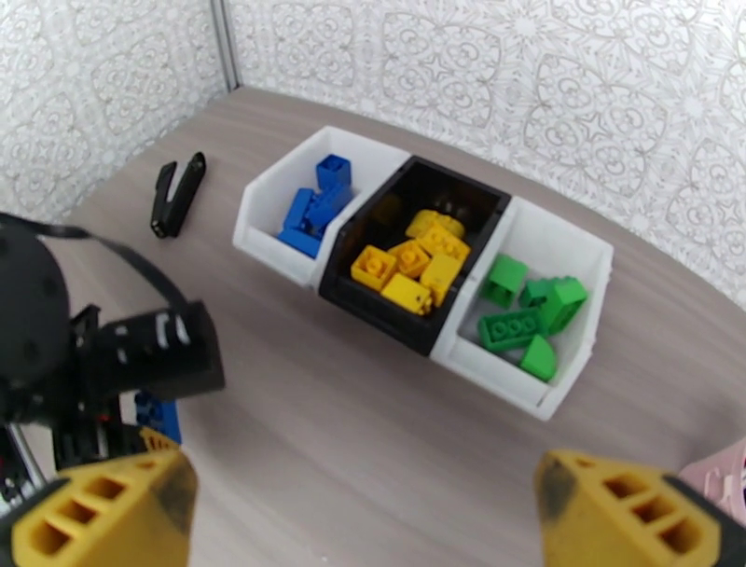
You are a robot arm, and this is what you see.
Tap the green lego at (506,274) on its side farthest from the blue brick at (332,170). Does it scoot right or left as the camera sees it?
Left
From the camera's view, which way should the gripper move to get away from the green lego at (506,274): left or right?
Left
